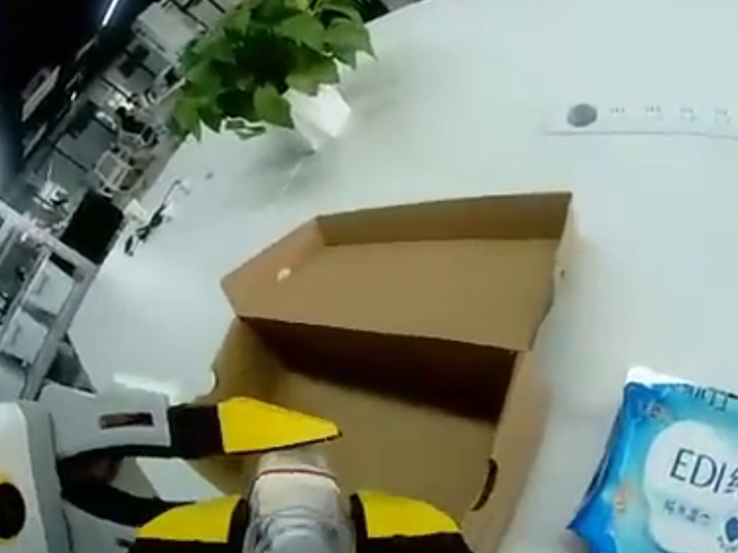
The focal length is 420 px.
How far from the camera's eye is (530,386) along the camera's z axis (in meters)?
0.222

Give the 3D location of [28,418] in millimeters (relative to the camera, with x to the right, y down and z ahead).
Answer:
(-131, 54, 114)

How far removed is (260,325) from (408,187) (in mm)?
248

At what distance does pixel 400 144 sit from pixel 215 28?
328 mm

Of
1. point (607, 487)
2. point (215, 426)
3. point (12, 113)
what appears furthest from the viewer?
point (12, 113)

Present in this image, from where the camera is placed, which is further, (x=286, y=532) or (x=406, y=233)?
(x=406, y=233)

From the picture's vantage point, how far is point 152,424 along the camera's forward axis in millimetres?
140

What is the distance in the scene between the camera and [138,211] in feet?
4.144

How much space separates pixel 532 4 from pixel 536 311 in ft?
2.154

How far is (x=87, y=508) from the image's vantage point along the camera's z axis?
13.2 centimetres

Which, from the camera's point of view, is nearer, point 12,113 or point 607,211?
point 607,211

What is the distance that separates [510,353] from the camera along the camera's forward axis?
0.729ft

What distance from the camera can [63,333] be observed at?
176.3cm

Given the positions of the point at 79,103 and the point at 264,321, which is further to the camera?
the point at 79,103

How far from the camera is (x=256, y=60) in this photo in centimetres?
54.5

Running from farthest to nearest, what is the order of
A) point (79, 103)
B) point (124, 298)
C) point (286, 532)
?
point (79, 103) > point (124, 298) > point (286, 532)

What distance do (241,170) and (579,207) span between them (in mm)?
774

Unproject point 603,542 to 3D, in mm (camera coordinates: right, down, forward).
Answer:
(137, 137, 167)

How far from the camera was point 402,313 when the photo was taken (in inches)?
11.75

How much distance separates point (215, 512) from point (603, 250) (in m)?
0.335

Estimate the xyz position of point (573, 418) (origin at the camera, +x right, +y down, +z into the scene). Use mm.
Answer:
(148, 93, 254)

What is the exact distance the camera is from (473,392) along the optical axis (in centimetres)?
28.7

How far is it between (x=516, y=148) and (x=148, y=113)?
20.958ft
